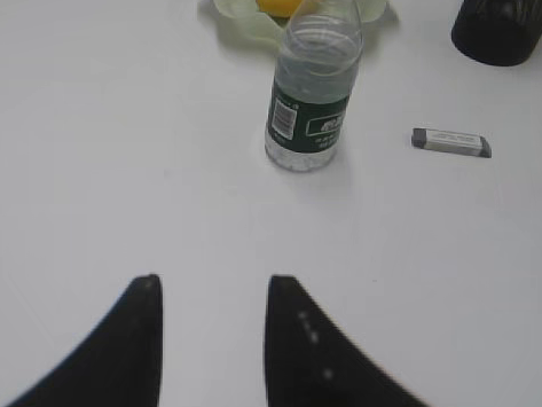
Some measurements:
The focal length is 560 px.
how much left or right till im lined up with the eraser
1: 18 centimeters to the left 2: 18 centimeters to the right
2
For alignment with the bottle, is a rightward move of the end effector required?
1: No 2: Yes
2
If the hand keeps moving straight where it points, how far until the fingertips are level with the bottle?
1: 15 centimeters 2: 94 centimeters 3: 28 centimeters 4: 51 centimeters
3
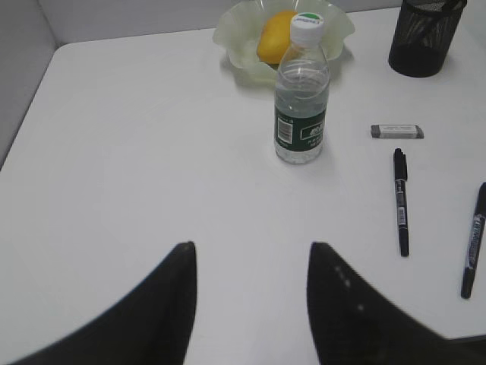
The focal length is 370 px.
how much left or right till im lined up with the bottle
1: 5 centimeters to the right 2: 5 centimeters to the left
1
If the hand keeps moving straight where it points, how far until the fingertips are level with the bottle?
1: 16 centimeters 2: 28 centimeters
2
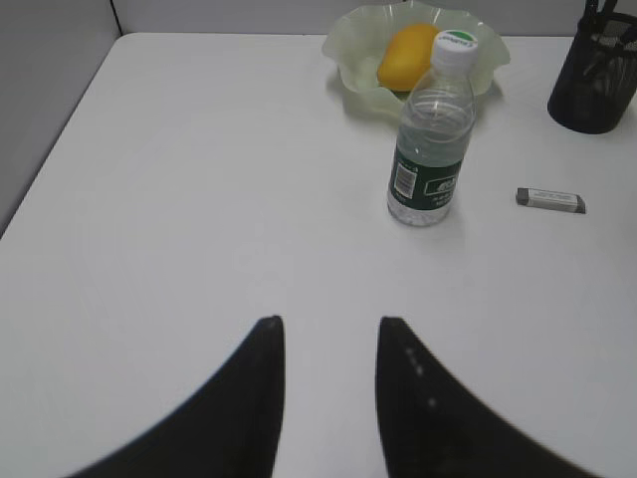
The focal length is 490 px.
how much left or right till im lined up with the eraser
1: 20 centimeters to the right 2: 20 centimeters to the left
1
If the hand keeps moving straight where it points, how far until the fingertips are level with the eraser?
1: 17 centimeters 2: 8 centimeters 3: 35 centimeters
3
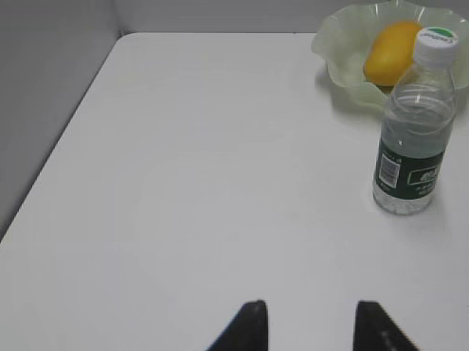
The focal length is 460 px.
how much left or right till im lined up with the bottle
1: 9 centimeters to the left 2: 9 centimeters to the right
2
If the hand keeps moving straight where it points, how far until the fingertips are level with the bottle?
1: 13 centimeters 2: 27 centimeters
2
